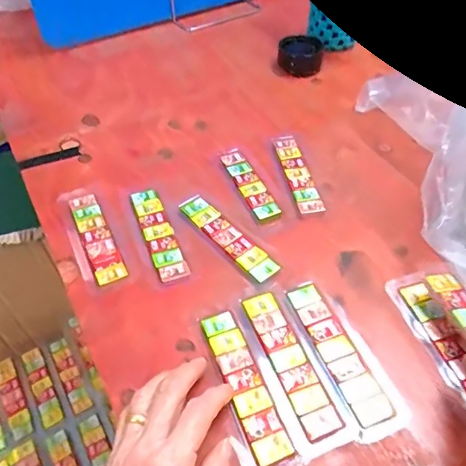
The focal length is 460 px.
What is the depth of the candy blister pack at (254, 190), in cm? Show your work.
Opposite edges: (229, 150), (272, 219)
Real size ≈ 8.5 cm
Apparent size = √((272 - 229)² + (219 - 150)²) = 81 px
Depth = focal length · real size / apparent size = 460 · 8.5 / 81 = 48.3 cm
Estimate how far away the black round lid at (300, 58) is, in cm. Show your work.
Opposite edges: (277, 56), (323, 56)
Real size ≈ 6.4 cm
Apparent size = 323 - 277 = 46 px
Depth = focal length · real size / apparent size = 460 · 6.4 / 46 = 64.0 cm
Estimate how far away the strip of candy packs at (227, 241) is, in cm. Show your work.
Opposite edges: (186, 201), (272, 277)
Real size ≈ 10.8 cm
Apparent size = √((272 - 186)² + (277 - 201)²) = 115 px
Depth = focal length · real size / apparent size = 460 · 10.8 / 115 = 43.2 cm
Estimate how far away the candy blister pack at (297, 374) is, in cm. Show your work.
Opposite edges: (263, 293), (331, 449)
Real size ≈ 12.8 cm
Apparent size = √((331 - 263)² + (449 - 293)²) = 170 px
Depth = focal length · real size / apparent size = 460 · 12.8 / 170 = 34.6 cm
